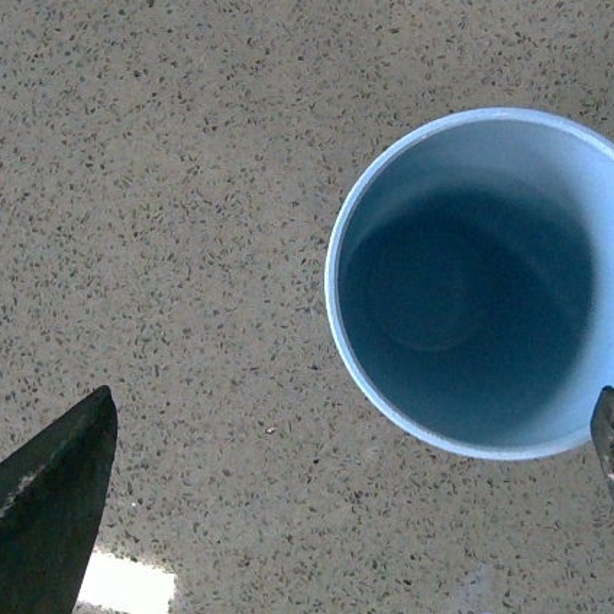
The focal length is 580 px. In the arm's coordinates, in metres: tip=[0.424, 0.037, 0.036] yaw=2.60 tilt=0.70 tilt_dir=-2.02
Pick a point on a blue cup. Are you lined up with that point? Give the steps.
Blue cup: at (506, 277)
Where the gripper would land if lowered straight down: (337, 397)
Offset right in the image ≈ 0.065 m
Offset up in the image ≈ 0.047 m
Image right, in the arm's axes = (cos(yaw), sin(yaw)) = (cos(2.60), sin(2.60)) = (-0.857, 0.516)
Image up, in the arm's axes = (-sin(yaw), cos(yaw)) = (-0.516, -0.857)
Move = offset right × image right + offset up × image up = 0.065 × (-0.857, 0.516) + 0.047 × (-0.516, -0.857) = (-0.080, -0.007) m
Target = tip + move = (0.424, 0.037) + (-0.080, -0.007) = (0.344, 0.030) m
Length of the move = √((-0.080)² + (-0.007)²) = 0.080 m
Lined up (within 0.02 m)? 0.080 ≥ 0.02, so no
